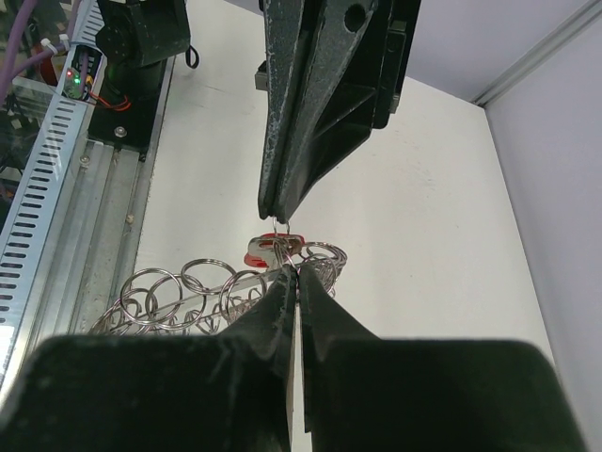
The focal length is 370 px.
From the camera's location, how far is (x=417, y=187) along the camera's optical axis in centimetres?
66.5

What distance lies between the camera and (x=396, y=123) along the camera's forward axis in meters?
0.71

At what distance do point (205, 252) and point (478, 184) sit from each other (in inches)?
22.84

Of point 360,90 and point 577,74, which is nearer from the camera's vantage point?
point 360,90

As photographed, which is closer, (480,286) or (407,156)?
(480,286)

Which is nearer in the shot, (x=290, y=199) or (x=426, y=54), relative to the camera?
(x=290, y=199)

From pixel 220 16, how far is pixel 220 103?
189mm

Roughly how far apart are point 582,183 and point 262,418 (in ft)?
2.70

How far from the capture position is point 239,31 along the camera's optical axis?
625 mm

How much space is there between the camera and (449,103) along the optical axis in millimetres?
826

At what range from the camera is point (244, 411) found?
1.39 inches

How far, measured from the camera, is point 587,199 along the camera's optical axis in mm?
659

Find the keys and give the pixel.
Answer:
(267, 250)

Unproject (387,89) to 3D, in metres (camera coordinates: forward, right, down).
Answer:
(0.178, 0.041, -0.067)

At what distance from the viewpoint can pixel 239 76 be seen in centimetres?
58.5

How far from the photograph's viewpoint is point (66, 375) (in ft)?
0.10

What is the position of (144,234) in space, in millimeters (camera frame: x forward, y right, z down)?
(426, -185, 6)
